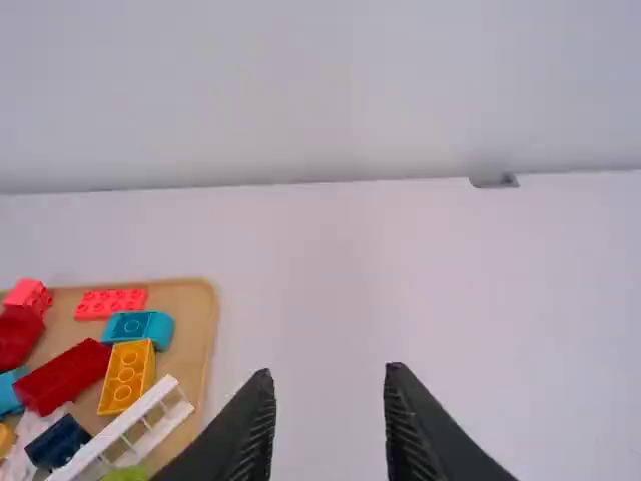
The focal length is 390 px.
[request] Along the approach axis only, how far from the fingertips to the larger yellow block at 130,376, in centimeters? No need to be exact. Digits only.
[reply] 17
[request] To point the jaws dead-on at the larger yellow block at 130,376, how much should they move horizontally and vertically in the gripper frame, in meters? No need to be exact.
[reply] 0.17 to the left and 0.17 down
